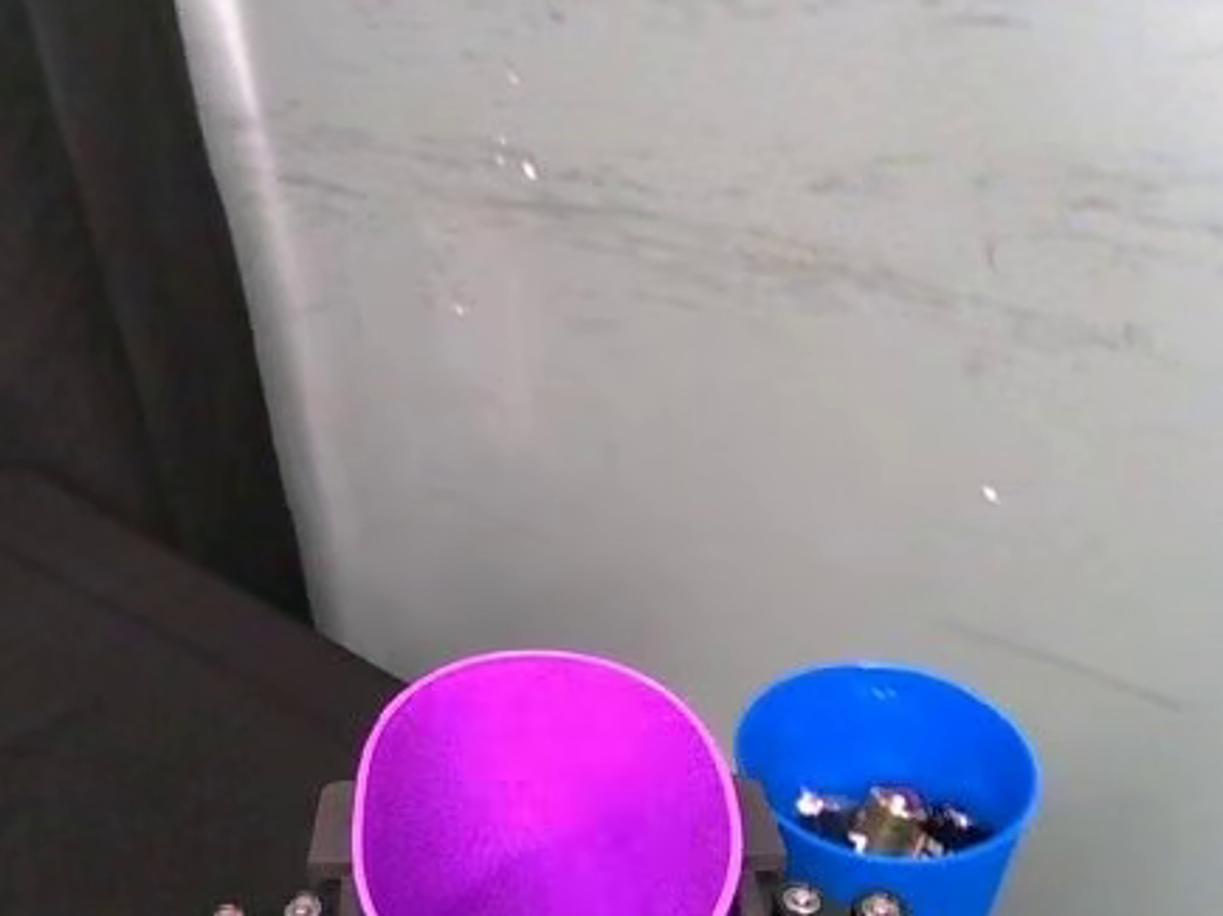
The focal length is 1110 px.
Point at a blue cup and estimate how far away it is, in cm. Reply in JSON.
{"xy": [835, 731], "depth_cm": 27.6}
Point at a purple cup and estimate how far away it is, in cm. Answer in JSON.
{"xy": [548, 838], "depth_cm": 17.2}
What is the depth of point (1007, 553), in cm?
58.9
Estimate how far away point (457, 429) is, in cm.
90.5
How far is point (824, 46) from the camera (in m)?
0.552
